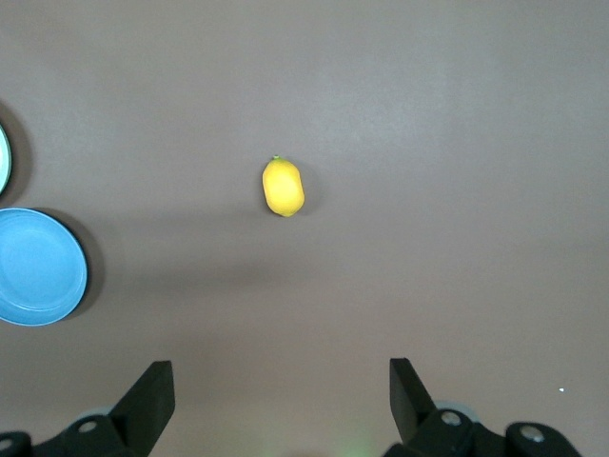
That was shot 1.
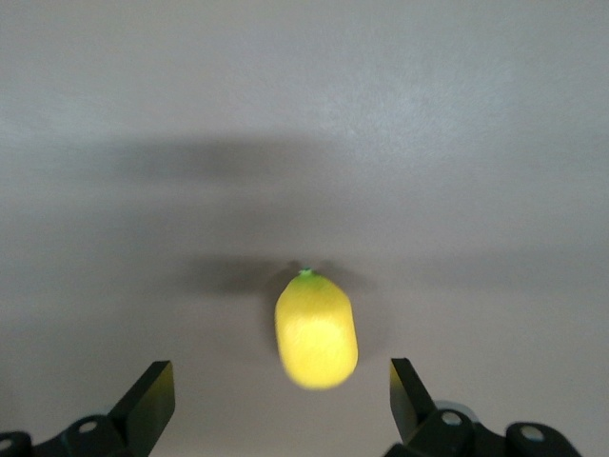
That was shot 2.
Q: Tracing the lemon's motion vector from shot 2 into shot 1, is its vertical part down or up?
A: Up
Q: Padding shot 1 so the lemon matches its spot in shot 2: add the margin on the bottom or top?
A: Top
